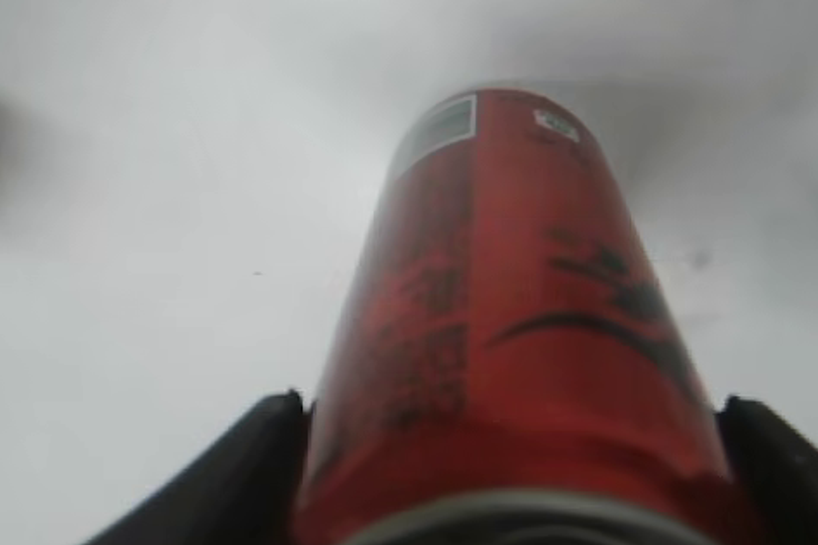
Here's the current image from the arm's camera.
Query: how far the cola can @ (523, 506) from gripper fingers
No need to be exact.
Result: 5 cm
